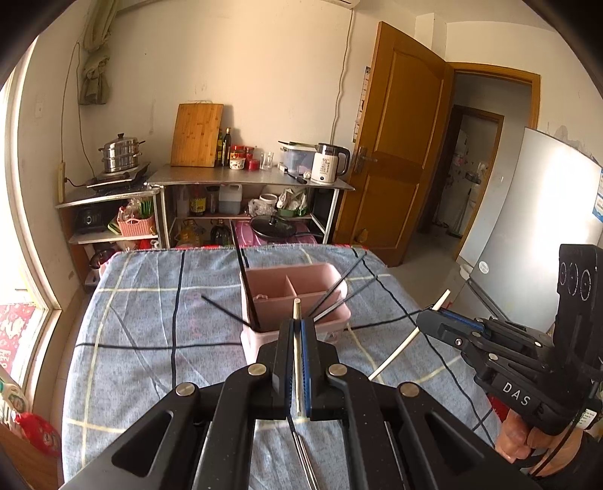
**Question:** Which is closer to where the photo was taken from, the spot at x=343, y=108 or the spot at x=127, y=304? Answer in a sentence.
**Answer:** Comparing the spot at x=343, y=108 with the spot at x=127, y=304, the nearer to the camera is the spot at x=127, y=304.

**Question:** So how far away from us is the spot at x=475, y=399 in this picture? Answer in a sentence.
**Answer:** The spot at x=475, y=399 sits 0.300 m from the camera.

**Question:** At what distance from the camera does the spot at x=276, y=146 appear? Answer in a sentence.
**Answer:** The distance between the lens and the spot at x=276, y=146 is 1.486 m.

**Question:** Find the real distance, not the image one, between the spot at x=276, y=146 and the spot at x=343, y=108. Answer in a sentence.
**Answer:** The vector from the spot at x=276, y=146 to the spot at x=343, y=108 has a length of 0.597 m.

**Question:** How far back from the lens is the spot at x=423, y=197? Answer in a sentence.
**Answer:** The camera sees the spot at x=423, y=197 at a depth of 1.699 m.

